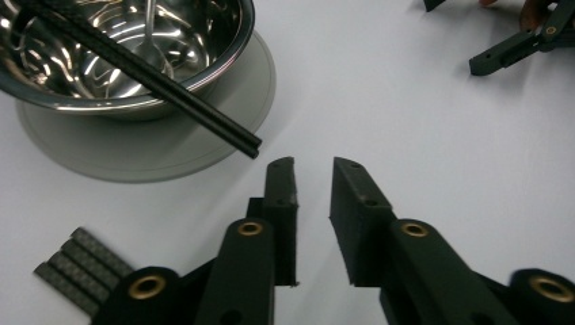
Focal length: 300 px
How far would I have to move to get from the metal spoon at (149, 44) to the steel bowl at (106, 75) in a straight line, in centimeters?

3.3 cm.

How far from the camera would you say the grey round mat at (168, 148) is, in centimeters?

16.9 cm.

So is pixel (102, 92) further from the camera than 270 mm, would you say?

No.

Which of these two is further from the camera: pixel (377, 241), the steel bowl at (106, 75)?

The steel bowl at (106, 75).

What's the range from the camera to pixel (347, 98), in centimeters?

21.0 cm.

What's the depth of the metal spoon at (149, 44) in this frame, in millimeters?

182 mm.

